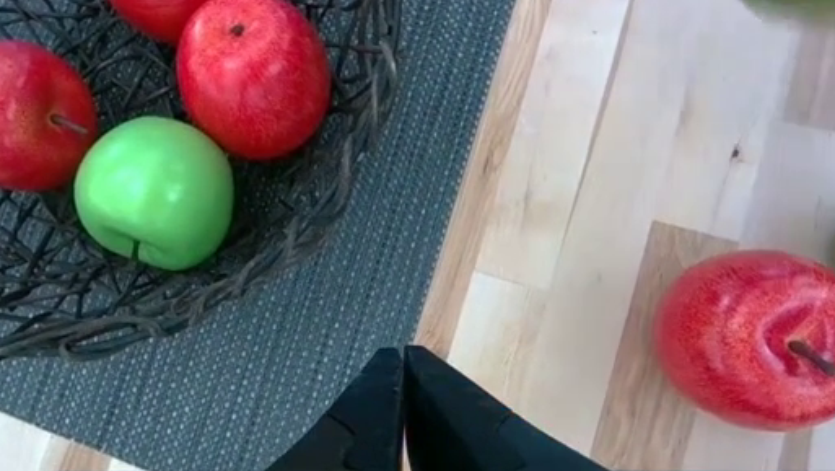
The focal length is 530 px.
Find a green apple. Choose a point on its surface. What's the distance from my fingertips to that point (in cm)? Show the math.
Where the fingertips would meet: at (398, 371), depth ≈ 11.0 cm
Green apple: at (155, 173), depth ≈ 25.0 cm
Forward = object depth - fingertip depth = 25.0 - 11.0 = 14.0 cm
Right of the fingertips ≈ -10.3 cm
Down from the fingertips ≈ -6.9 cm
Distance = sqrt(forward^2 + right^2 + down^2) = sqrt(14.0^2 + (-10.3)^2 + (-6.9)^2) = 18.7 cm
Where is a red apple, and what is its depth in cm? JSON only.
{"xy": [10, 108], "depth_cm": 27.3}
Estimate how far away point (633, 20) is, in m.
0.31
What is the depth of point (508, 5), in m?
0.32
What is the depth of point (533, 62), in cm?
31.8
